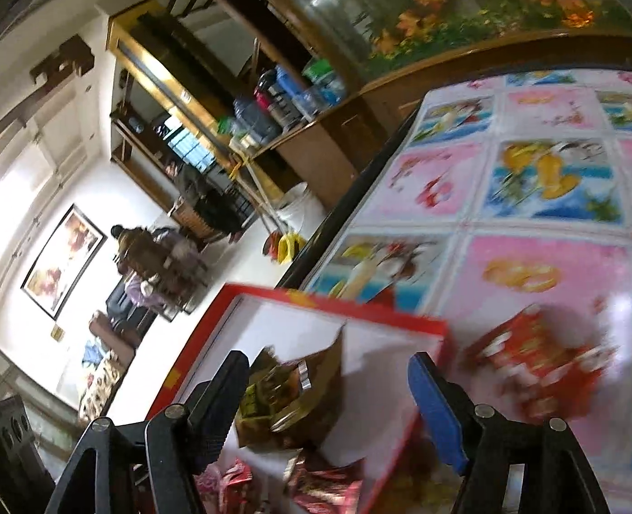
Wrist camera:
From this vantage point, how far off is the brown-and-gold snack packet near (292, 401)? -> Close to 13.6cm.
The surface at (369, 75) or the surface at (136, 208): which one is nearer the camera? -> It looks like the surface at (369, 75) is nearer.
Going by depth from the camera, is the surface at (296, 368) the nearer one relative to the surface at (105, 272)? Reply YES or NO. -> YES
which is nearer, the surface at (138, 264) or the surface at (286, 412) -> The surface at (286, 412) sits closer.
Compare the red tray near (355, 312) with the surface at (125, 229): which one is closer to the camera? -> The red tray near (355, 312) is nearer the lens.
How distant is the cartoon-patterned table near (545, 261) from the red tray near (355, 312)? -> I get 13.1cm.
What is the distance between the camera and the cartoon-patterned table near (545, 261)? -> Depth: 13.0cm.
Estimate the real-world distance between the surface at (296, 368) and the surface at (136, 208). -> roughly 511.1cm
